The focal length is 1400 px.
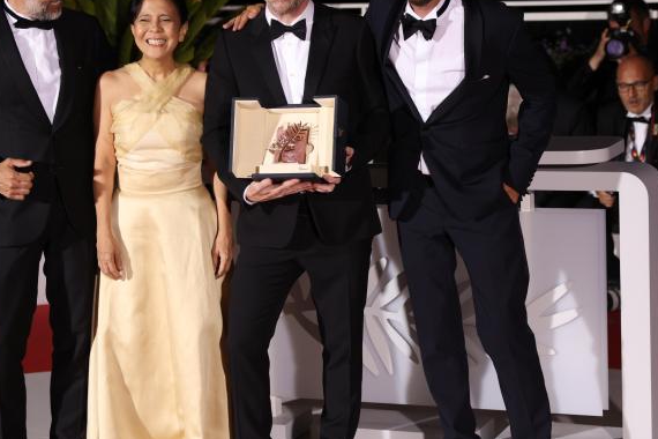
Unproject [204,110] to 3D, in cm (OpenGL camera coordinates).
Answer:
(-38, 34, -431)

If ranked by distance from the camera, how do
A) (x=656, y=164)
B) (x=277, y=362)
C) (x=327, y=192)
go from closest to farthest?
(x=327, y=192) < (x=277, y=362) < (x=656, y=164)

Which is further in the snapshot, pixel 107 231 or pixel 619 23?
pixel 619 23

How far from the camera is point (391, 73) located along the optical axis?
436 cm

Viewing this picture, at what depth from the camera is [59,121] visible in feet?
14.1

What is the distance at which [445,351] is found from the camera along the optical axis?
4.48 metres

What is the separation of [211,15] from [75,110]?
15.8 feet

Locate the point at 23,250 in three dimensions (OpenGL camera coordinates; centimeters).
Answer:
(-93, -9, -430)

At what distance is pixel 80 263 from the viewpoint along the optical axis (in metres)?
4.40

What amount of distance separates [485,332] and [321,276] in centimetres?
55

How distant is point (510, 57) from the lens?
14.1 feet

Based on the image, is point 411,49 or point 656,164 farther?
point 656,164

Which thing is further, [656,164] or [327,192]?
[656,164]

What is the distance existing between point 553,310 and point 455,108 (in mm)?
900

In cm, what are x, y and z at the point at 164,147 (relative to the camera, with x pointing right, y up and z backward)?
(-51, 22, -433)

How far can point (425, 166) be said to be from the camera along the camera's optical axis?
172 inches

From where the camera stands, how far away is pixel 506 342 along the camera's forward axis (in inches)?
172

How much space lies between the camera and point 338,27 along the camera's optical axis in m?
4.26

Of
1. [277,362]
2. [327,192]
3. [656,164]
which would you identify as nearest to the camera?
[327,192]

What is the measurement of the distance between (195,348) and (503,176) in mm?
1101

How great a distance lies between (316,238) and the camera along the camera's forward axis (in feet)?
14.0

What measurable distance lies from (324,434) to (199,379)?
1.44ft

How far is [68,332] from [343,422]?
2.99ft
